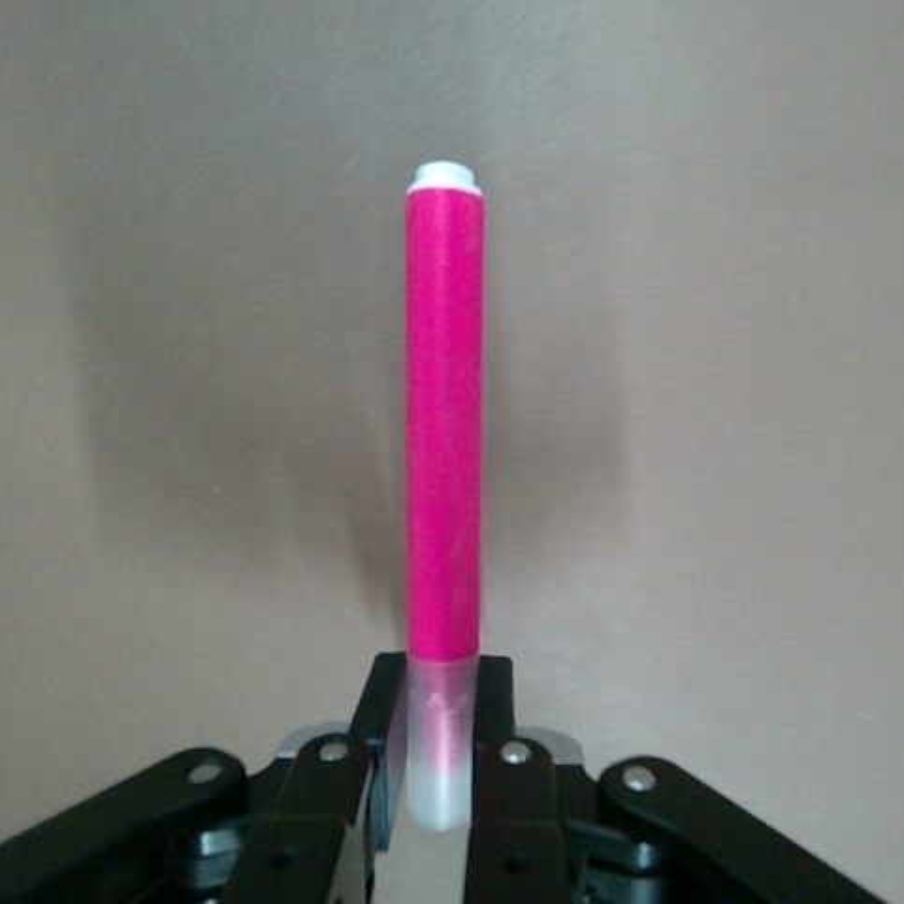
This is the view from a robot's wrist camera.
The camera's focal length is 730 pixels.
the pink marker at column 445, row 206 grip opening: 0.5 in
